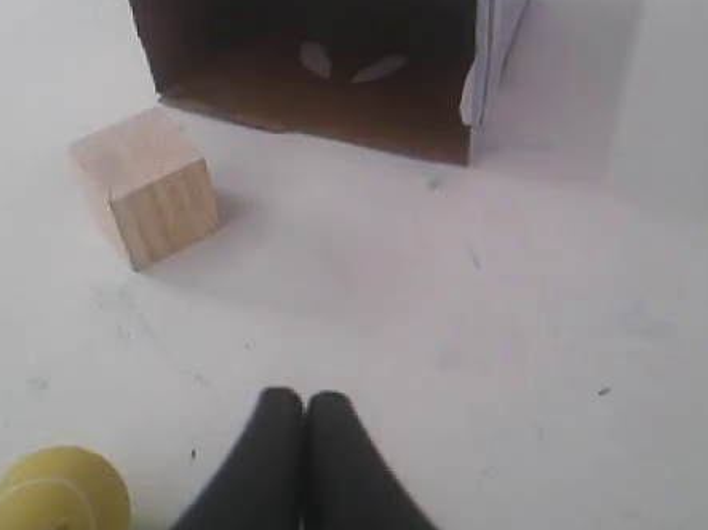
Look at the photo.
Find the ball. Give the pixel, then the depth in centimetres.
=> (55, 519), 31 cm
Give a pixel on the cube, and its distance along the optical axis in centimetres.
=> (144, 185), 42 cm
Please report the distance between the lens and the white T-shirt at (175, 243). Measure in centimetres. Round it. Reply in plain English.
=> I can't answer that: there isn't a white T-shirt in the photo.
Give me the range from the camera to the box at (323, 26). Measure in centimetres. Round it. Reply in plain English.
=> The image puts the box at (323, 26) at a depth of 62 cm.
